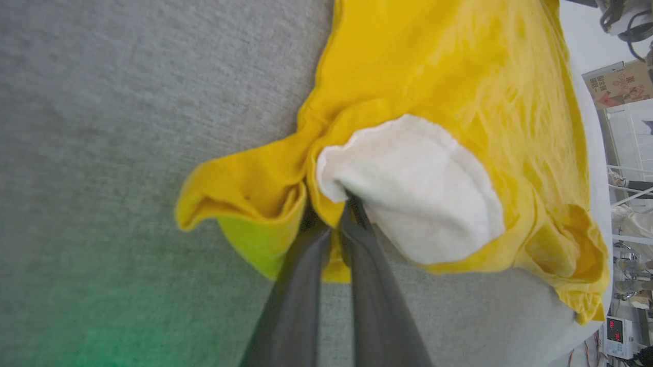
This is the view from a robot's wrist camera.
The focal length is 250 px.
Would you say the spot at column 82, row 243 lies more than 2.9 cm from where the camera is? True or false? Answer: True.
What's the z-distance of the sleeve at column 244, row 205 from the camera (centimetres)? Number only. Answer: 7.4
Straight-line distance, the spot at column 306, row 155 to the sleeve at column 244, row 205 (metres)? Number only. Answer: 0.027
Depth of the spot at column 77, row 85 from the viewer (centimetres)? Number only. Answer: 5.9
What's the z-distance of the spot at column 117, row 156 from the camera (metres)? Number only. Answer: 0.064
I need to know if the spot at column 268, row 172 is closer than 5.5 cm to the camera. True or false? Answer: False.
